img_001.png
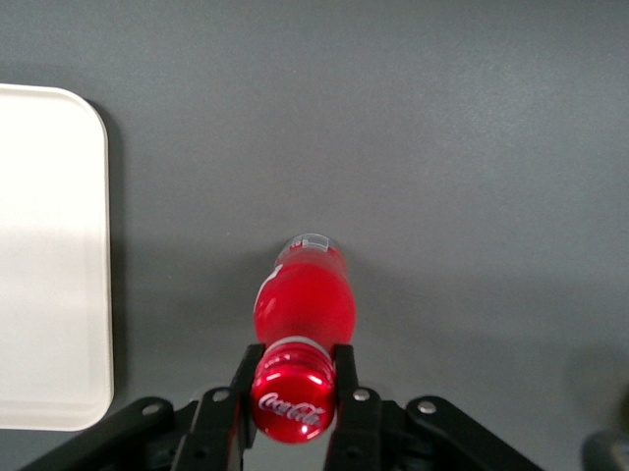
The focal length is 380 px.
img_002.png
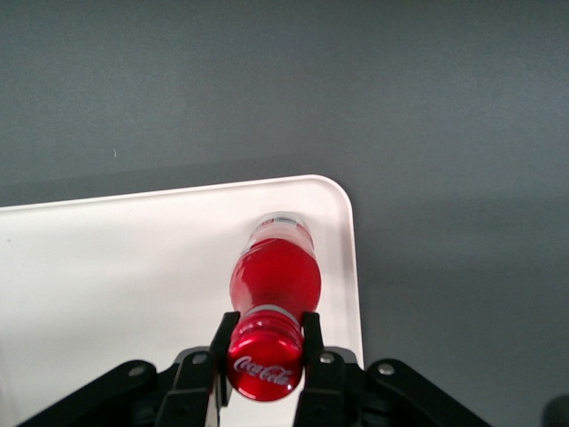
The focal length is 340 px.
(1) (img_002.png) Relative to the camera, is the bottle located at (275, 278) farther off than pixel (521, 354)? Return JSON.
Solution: {"value": false}
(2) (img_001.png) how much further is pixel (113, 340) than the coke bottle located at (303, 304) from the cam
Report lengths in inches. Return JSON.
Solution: {"value_in": 5.0}
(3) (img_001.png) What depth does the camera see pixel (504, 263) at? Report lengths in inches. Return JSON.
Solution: {"value_in": 11.5}
